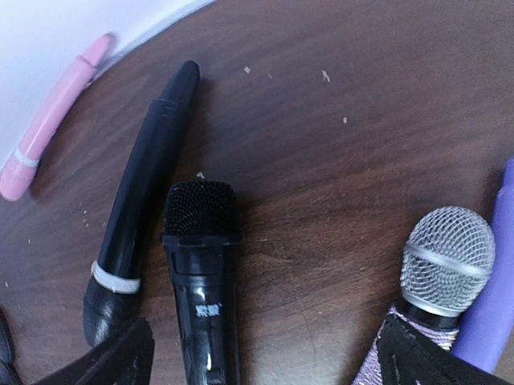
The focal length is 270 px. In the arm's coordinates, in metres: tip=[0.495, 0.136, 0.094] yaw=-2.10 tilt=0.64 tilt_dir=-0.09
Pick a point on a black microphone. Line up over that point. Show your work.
Black microphone: pixel (202, 226)
Going straight down, the gripper lands at: (302, 294)
Gap right in the picture ≈ -0.045 m
Gap up in the picture ≈ 0.044 m
Picture right, in the arm's axes = (cos(yaw), sin(yaw)) = (cos(-2.10), sin(-2.10)) = (-0.505, -0.863)
Picture up, in the arm's axes = (-sin(yaw), cos(yaw)) = (0.863, -0.505)
Move = gap right * picture right + gap up * picture up = -0.045 * (-0.505, -0.863) + 0.044 * (0.863, -0.505) = (0.061, 0.017) m
Target = tip + move = (0.495, 0.136) + (0.061, 0.017) = (0.556, 0.153) m
Distance to move = sqrt(0.061^2 + 0.017^2) = 0.063 m
Already lined up (within 0.02 m)? 0.063 >= 0.02, so no
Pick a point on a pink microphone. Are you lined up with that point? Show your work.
Pink microphone: pixel (81, 67)
Going straight down, the gripper lands at: (302, 294)
Gap right in the picture ≈ -0.217 m
Gap up in the picture ≈ 0.213 m
Picture right, in the arm's axes = (cos(yaw), sin(yaw)) = (cos(-2.10), sin(-2.10)) = (-0.505, -0.863)
Picture up, in the arm's axes = (-sin(yaw), cos(yaw)) = (0.863, -0.505)
Move = gap right * picture right + gap up * picture up = -0.217 * (-0.505, -0.863) + 0.213 * (0.863, -0.505) = (0.293, 0.080) m
Target = tip + move = (0.495, 0.136) + (0.293, 0.080) = (0.788, 0.216) m
Distance to move = sqrt(0.293^2 + 0.080^2) = 0.304 m
Lined up (within 0.02 m)? 0.304 >= 0.02, so no
